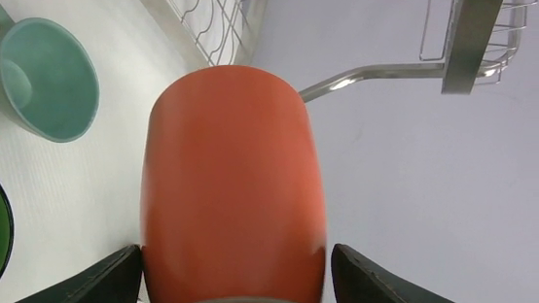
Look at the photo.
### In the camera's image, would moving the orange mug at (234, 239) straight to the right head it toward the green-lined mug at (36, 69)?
no

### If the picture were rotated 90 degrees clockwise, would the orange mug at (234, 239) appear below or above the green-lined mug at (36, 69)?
below

